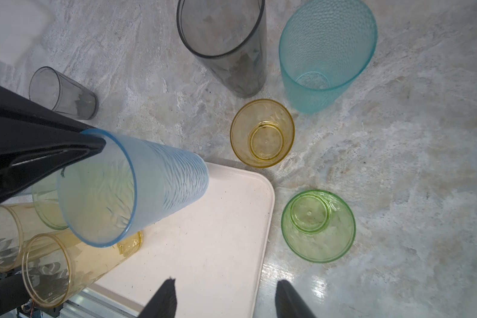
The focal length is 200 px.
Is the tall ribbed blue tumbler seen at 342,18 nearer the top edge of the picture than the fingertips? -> Yes.
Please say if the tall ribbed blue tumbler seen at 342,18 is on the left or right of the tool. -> Right.
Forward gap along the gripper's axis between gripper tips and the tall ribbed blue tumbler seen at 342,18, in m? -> Around 0.169 m.
